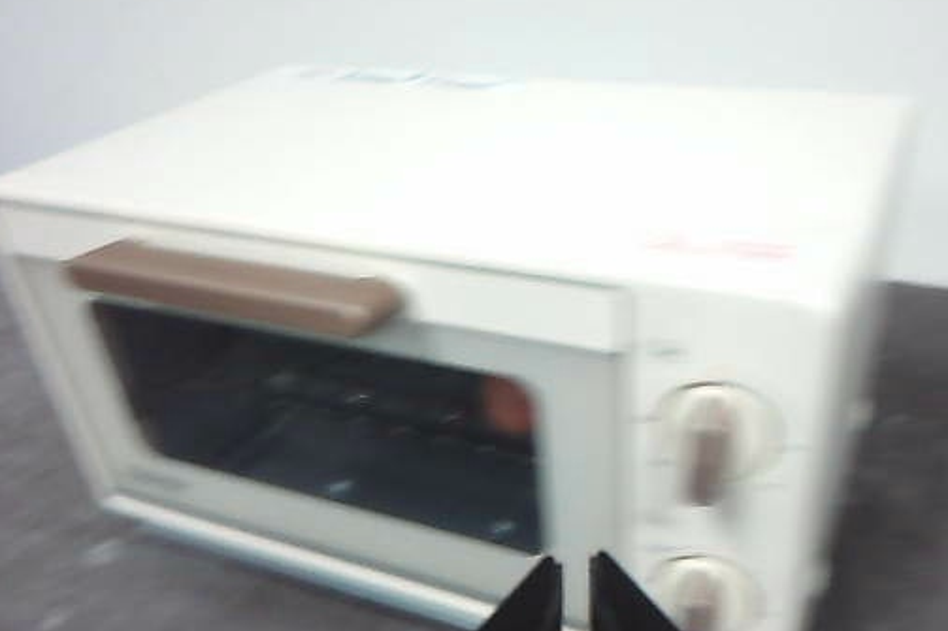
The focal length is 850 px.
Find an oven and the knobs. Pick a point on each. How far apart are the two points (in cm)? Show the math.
Oven: pixel (460, 302), depth ≈ 28.8 cm
Knobs: pixel (711, 439), depth ≈ 25.4 cm
Difference in the image plane ≈ 9.1 cm
Depth difference = 28.8 - 25.4 = 3.4 cm
Total distance = √(difference in the image plane² + depth difference²) = √(9.1² + 3.4²) = 9.7 cm
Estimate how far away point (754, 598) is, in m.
0.30
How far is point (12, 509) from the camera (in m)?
0.49
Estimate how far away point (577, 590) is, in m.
0.34
